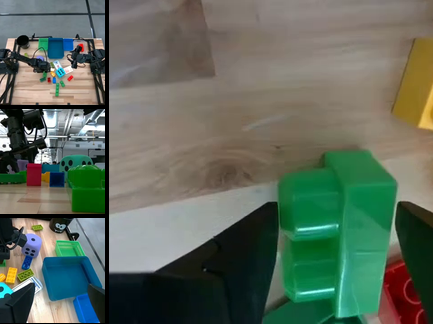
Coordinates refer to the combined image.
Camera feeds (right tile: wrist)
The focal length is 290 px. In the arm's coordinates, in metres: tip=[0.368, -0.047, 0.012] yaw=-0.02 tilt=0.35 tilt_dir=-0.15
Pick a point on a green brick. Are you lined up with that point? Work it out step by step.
Green brick: pixel (335, 230)
Where the gripper would land: (342, 215)
Gap right in the image ≈ -0.006 m
Gap up in the image ≈ 0.001 m
Image right, in the arm's axes = (cos(yaw), sin(yaw)) = (cos(-0.02), sin(-0.02)) = (1.000, -0.020)
Image up, in the arm's axes = (-sin(yaw), cos(yaw)) = (0.020, 1.000)
Move = gap right × image right + gap up × image up = -0.006 × (1.000, -0.020) + 0.001 × (0.020, 1.000) = (-0.006, 0.001) m
New position = tip + move = (0.368, -0.047) + (-0.006, 0.001) = (0.362, -0.046) m
Length of the move = √((-0.006)² + 0.001²) = 0.006 m
Lined up (within 0.02 m)? 0.006 < 0.02, so yes
